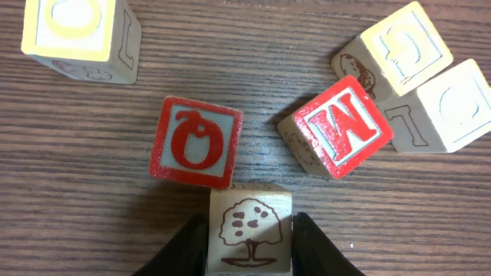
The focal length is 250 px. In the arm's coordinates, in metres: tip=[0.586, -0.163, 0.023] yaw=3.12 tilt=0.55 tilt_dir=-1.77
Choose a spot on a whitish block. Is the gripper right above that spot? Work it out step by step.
Whitish block: at (249, 241)
Where the gripper would land: (243, 226)
Offset right in the image ≈ 0.001 m
Offset up in the image ≈ -0.004 m
Image right, in the arm's axes = (cos(yaw), sin(yaw)) = (cos(3.12), sin(3.12)) = (-1.000, 0.022)
Image up, in the arm's axes = (-sin(yaw), cos(yaw)) = (-0.022, -1.000)
Move = offset right * image right + offset up * image up = 0.001 * (-1.000, 0.022) + (-0.004) * (-0.022, -1.000) = (-0.001, 0.004) m
Goal = tip + move = (0.586, -0.163) + (-0.001, 0.004) = (0.585, -0.159) m
Distance to move = sqrt((-0.001)^2 + 0.004^2) = 0.004 m
Lined up (within 0.02 m)? 0.004 < 0.02, so yes
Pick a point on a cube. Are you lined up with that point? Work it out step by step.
Cube: at (82, 34)
Where the gripper would land: (243, 226)
Offset right in the image ≈ -0.060 m
Offset up in the image ≈ 0.070 m
Image right, in the arm's axes = (cos(yaw), sin(yaw)) = (cos(3.12), sin(3.12)) = (-1.000, 0.022)
Image up, in the arm's axes = (-sin(yaw), cos(yaw)) = (-0.022, -1.000)
Move = offset right * image right + offset up * image up = -0.060 * (-1.000, 0.022) + 0.070 * (-0.022, -1.000) = (0.058, -0.071) m
Goal = tip + move = (0.586, -0.163) + (0.058, -0.071) = (0.644, -0.234) m
Distance to move = sqrt(0.058^2 + (-0.071)^2) = 0.092 m
Lined up (within 0.02 m)? 0.092 >= 0.02, so no
